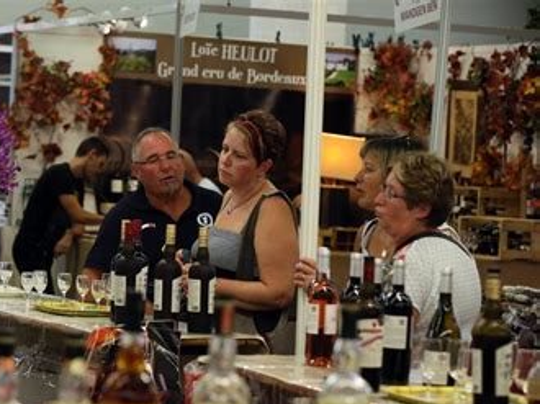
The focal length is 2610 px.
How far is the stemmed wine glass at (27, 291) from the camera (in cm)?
1096.1
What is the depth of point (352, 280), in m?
7.313
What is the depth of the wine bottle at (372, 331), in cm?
664.6
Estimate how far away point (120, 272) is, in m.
9.359
